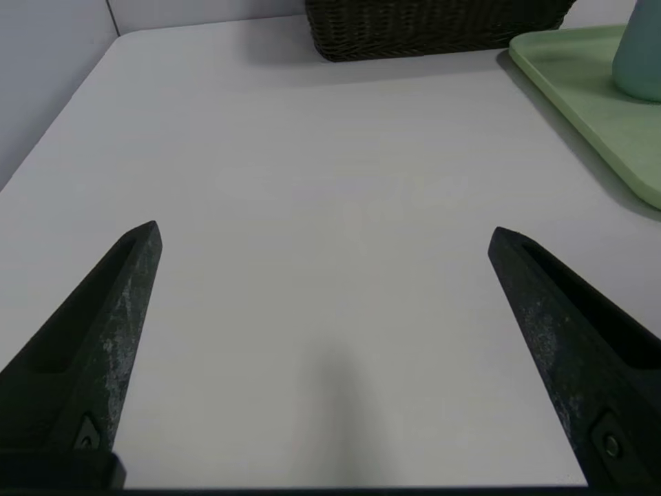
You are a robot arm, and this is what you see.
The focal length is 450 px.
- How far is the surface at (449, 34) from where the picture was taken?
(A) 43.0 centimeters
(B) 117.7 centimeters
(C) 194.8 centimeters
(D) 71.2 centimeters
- (A) 43.0 centimeters
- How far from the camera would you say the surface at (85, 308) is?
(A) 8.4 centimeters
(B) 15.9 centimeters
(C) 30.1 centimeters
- (A) 8.4 centimeters
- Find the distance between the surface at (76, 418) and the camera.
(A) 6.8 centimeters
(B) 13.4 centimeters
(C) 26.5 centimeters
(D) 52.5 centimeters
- (A) 6.8 centimeters
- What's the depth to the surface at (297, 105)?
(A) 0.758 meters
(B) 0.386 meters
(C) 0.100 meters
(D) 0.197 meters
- (B) 0.386 meters
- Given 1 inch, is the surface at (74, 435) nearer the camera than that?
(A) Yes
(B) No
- (B) No
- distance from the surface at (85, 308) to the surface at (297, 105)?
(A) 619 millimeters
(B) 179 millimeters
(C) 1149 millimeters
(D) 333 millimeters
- (D) 333 millimeters
